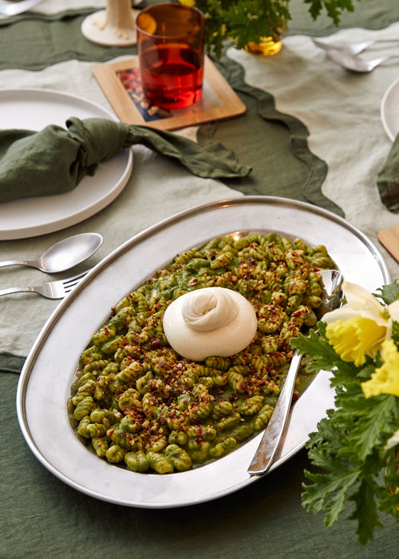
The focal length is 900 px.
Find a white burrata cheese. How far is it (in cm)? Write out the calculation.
Location: (210, 323)
Opposite edges: (163, 328), (256, 319)
Size in the image = √((256 − 163)² + (328 − 319)²) = 93 px
Physical size ≈ 8.5 cm
Distance = focal length × physical size / size in the image = 900 × 8.5 / 93 = 82.3 cm
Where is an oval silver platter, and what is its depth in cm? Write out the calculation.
Location: (112, 289)
Opposite edges: (45, 465), (329, 212)
Size in the image = √((329 − 45)² + (465 − 212)²) = 380 px
Physical size ≈ 35.2 cm
Distance = focal length × physical size / size in the image = 900 × 35.2 / 380 = 83.4 cm
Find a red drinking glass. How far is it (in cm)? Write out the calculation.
Location: (171, 54)
Opposite edges: (168, 3), (174, 108)
Size in the image = √((174 − 168)² + (108 − 3)²) = 105 px
Physical size ≈ 12.9 cm
Distance = focal length × physical size / size in the image = 900 × 12.9 / 105 = 110.6 cm
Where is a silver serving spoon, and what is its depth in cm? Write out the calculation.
Location: (288, 386)
Opposite edges: (256, 474), (337, 271)
Size in the image = √((337 − 256)² + (474 − 271)²) = 219 px
Physical size ≈ 18.6 cm
Distance = focal length × physical size / size in the image = 900 × 18.6 / 219 = 76.4 cm
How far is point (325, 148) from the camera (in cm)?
111.8
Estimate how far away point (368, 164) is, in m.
1.091
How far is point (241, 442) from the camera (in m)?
0.769
